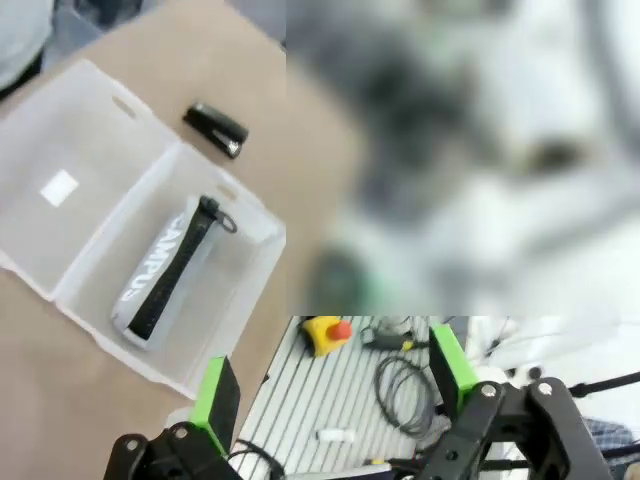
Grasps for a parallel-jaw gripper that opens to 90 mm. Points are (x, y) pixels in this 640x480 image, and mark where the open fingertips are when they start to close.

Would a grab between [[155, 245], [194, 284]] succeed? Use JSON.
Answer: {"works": true}

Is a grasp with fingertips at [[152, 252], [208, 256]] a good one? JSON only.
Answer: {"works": true}

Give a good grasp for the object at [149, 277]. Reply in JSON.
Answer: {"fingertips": [[145, 244], [189, 283]]}

